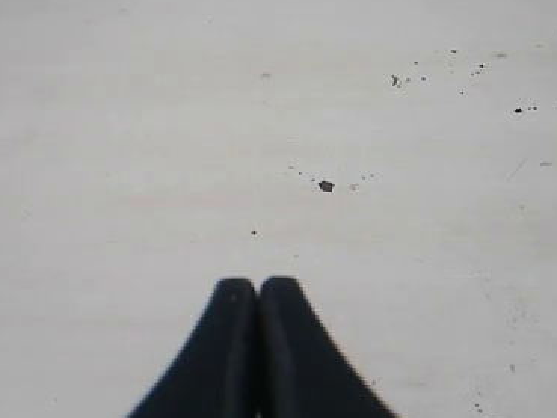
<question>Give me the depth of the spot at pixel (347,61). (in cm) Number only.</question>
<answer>52.2</answer>
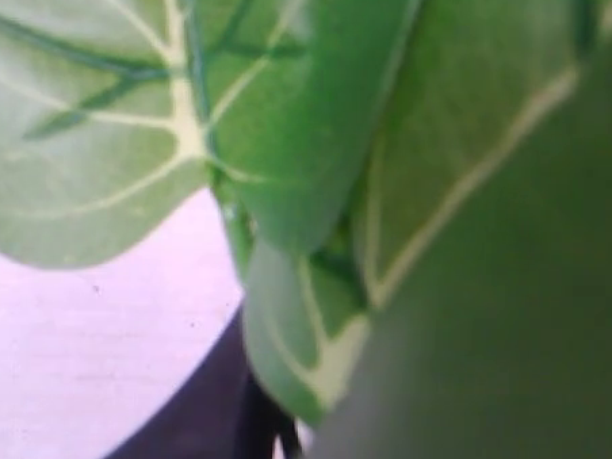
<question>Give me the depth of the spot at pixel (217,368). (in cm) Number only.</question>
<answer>8.4</answer>
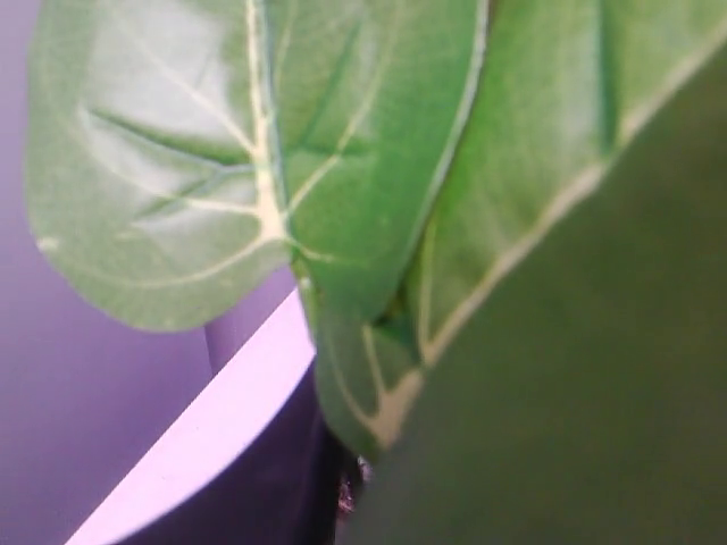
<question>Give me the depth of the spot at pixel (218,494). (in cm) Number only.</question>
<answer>6.7</answer>
